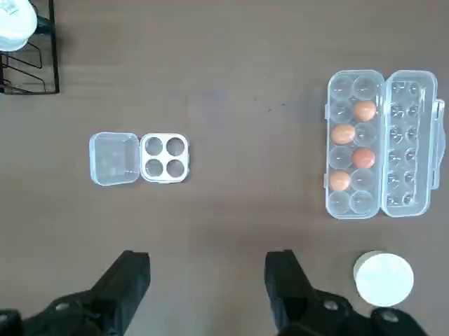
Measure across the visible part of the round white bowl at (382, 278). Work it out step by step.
Real span ≈ 12.7 cm
Edges: (353, 278), (413, 278)
Span in the image = 413 - 353 = 60 px
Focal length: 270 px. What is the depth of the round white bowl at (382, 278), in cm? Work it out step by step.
Distance from the camera = focal length · real span / span in the image = 270 · 12.7 / 60 = 57.1 cm
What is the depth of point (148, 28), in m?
0.581
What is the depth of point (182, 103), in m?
0.594
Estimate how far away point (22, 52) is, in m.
0.598
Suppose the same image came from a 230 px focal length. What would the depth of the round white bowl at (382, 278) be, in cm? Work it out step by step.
Distance from the camera = focal length · real span / span in the image = 230 · 12.7 / 60 = 48.7 cm
